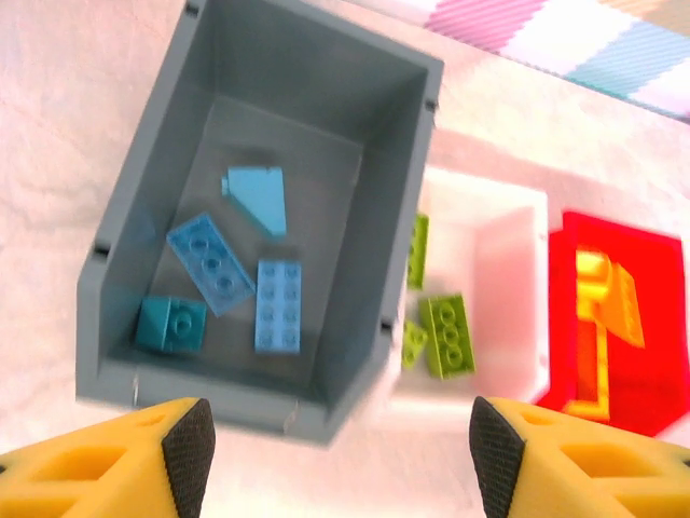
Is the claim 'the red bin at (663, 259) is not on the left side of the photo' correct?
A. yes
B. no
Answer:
A
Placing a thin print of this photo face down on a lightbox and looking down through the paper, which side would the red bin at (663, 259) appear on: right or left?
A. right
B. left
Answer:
B
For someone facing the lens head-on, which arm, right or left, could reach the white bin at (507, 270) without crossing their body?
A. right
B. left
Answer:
B
